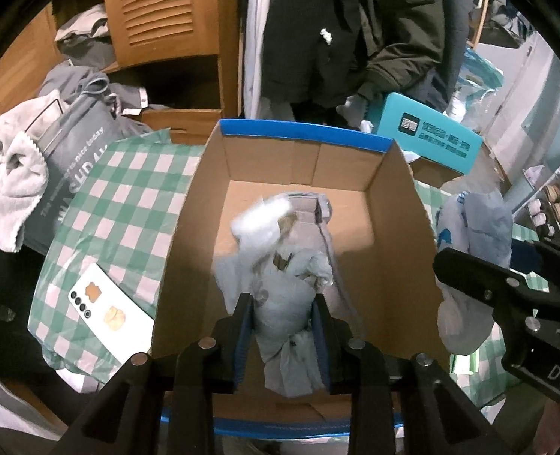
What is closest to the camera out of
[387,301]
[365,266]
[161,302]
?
[161,302]

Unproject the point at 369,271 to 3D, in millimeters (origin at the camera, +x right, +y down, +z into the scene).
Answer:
(116, 56, 277)

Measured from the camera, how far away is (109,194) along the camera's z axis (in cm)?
31.3

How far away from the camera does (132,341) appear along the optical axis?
0.21m

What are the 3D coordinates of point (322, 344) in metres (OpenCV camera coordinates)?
(0.017, 0.045, 0.080)

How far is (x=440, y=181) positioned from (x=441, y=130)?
0.674 ft

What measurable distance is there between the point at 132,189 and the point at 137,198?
0.96 inches

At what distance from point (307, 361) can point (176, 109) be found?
848mm

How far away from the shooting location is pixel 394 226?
249 mm

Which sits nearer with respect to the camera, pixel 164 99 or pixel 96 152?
pixel 96 152

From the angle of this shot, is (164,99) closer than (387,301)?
No

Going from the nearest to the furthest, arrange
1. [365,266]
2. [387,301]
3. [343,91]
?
1. [387,301]
2. [365,266]
3. [343,91]

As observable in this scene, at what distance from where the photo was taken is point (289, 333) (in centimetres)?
10.2

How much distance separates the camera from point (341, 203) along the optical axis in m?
0.33

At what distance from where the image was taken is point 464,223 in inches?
3.66

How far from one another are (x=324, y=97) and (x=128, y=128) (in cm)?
65.1

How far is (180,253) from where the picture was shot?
0.18 metres

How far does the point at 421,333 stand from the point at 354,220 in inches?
7.25

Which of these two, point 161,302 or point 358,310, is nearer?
point 161,302

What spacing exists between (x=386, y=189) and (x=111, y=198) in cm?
42.3

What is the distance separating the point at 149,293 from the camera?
25.1cm

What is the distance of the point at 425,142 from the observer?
47.0 cm

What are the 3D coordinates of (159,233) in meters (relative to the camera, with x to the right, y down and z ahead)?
(-0.172, 0.007, 0.295)
